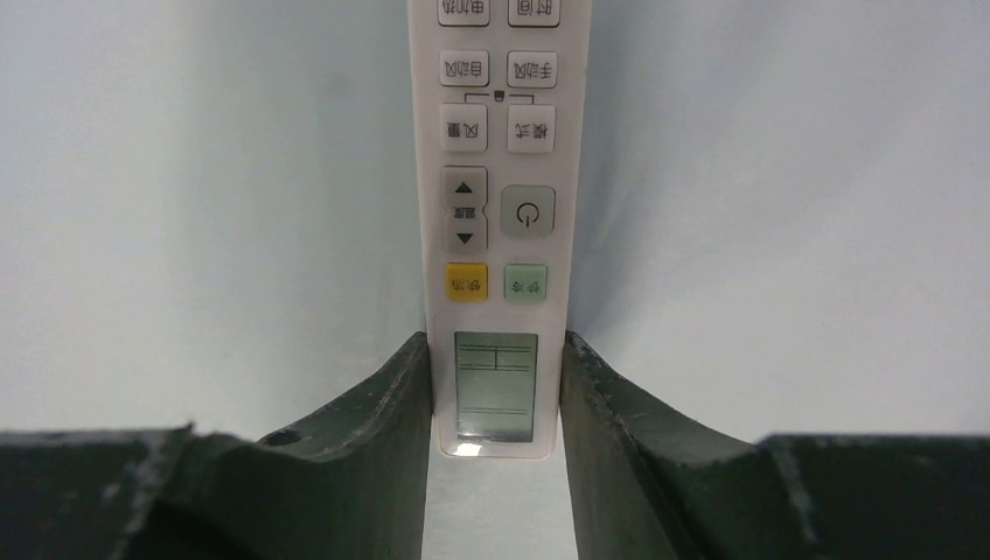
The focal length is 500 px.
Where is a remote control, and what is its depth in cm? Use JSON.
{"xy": [496, 49], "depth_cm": 9.7}
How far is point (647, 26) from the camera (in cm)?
11.3
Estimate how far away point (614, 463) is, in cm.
7.0
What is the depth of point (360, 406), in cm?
8.8
